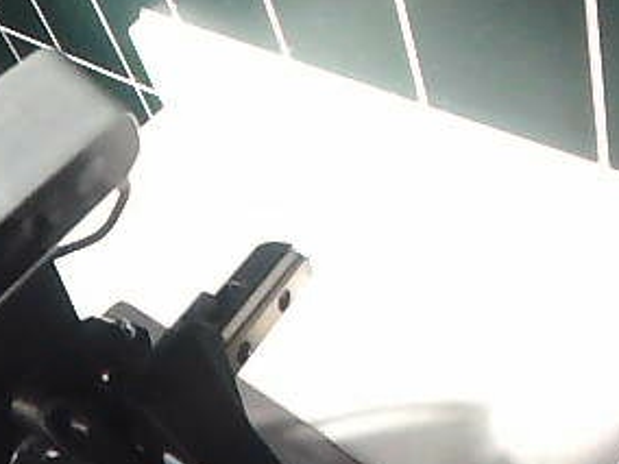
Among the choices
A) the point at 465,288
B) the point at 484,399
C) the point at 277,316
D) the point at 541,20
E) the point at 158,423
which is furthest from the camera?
the point at 465,288

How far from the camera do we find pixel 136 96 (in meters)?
0.581

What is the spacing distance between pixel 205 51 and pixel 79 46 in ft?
0.493

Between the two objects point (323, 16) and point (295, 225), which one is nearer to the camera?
point (323, 16)

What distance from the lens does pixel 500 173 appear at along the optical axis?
37.1cm

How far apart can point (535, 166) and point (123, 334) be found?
0.188 metres

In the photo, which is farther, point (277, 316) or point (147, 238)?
point (147, 238)

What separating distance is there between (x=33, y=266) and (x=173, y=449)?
51mm

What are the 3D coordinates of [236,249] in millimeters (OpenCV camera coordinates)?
(-33, 8, 447)

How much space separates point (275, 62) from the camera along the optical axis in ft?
1.461

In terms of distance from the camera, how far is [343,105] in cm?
41.9

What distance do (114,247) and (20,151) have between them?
31.0cm

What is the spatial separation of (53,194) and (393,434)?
0.220 metres

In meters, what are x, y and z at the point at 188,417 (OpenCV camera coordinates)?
(-0.025, 0.039, 0.205)

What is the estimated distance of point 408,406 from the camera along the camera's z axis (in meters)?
0.365

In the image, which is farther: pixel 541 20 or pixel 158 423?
pixel 541 20

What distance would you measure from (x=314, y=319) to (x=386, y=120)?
86mm

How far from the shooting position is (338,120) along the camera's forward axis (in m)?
0.424

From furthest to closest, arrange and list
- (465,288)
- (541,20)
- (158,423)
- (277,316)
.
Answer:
(465,288), (541,20), (277,316), (158,423)

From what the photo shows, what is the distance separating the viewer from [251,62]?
0.453 m

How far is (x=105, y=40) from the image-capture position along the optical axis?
558mm

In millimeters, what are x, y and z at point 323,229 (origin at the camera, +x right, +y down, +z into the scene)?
(6, -1, 440)

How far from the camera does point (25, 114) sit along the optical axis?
0.549 feet
